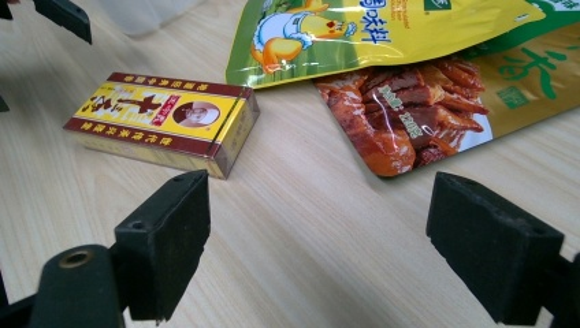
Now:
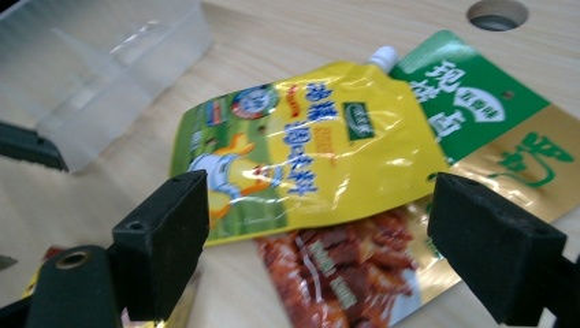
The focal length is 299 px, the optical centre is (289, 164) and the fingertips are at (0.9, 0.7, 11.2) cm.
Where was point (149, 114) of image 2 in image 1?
[214, 0]
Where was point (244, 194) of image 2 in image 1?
[316, 40]
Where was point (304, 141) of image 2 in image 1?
[379, 6]
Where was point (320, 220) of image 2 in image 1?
[393, 61]
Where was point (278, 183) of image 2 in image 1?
[352, 34]
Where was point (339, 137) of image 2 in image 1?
[416, 5]
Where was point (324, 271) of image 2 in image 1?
[393, 106]
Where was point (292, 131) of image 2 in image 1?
out of view
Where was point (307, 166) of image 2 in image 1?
[381, 24]
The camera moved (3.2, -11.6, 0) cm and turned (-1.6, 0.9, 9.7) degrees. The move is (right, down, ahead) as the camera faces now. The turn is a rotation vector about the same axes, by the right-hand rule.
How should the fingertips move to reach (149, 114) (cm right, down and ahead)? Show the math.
Same point in image 1: (214, 0)
Lens distortion: small
Without the rotation = (214, 0) rotated by (1.6, -0.9, -9.7) degrees = (180, 4)
Shift in y = 4 - 114 = -110 px
Pixels from centre = 4 - 164 = -160 px
Depth = (focal length × move down - pixels from centre × move ahead) / shift = (299 × (-11.6) - (-160) × 0) / (-110) = (-3468.4 - 0) / (-110) = -3468.4 / (-110) = 31.5 cm
Right of the camera ≈ -14.9 cm
Down from the camera ≈ -5.3 cm
From the fingertips = (right, down, depth) - fingertips = (-14.9, -5.3, 31.5) - (0.9, 0.7, 11.2) = (-15.8, -6.0, 20.3) cm
If I closed now, would that point be between the fingertips? no
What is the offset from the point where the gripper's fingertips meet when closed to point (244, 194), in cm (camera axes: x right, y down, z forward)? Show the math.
Same point in image 1: (316, 40)
Lens distortion: small
Without the rotation = (316, 40) rotated by (1.6, -0.9, -9.7) degrees = (289, 28)
Shift in y = 28 - 194 = -166 px
Pixels from centre = 28 - 164 = -136 px
Depth = (focal length × move down - pixels from centre × move ahead) / shift = (299 × (-11.6) - (-136) × 0) / (-166) = (-3468.4 - 0) / (-166) = -3468.4 / (-166) = 20.9 cm
Right of the camera = (x - centre x) × depth / focal length = (244 - 289) × 20.9 / 299 = -3.1 cm
Down from the camera = (y - centre y) × depth / focal length = (194 - 164) × 20.9 / 299 = 2.1 cm
From the fingertips = (right, down, depth) - fingertips = (-3.1, 2.1, 20.9) - (0.9, 0.7, 11.2) = (-4.0, 1.4, 9.7) cm
If I closed now, would that point be between the fingertips? no
